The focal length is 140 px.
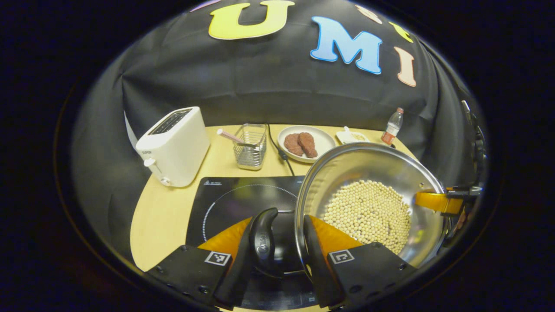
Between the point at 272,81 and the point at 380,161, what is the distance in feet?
1.65

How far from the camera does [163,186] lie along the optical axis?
0.33 m

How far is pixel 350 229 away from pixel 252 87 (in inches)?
23.54

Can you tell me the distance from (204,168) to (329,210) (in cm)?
39.5

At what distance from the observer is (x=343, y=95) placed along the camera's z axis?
0.53 m

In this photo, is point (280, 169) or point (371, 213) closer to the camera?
point (371, 213)

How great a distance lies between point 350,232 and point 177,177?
0.41 metres

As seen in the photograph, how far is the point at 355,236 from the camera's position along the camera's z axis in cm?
14.5

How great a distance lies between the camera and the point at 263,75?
460 mm

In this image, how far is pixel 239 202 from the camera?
0.27 m

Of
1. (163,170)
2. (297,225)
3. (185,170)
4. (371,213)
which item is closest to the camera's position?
(297,225)

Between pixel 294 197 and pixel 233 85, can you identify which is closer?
pixel 294 197

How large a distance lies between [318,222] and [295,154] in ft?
1.15

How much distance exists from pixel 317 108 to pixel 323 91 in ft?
0.31

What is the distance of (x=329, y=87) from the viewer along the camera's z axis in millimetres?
508

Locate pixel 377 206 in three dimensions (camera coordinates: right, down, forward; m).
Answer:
(0.171, 0.095, 0.178)

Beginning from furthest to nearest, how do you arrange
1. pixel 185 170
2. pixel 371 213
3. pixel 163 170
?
pixel 185 170, pixel 163 170, pixel 371 213

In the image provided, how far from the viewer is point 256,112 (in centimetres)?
58.2

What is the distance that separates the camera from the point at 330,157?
0.580 feet

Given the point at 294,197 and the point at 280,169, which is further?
the point at 280,169

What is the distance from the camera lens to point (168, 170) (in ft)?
0.91

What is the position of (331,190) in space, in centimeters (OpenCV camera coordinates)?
(8.4, 5.9, 20.0)

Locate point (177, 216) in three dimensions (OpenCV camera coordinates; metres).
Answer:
(-0.265, 0.177, 0.264)
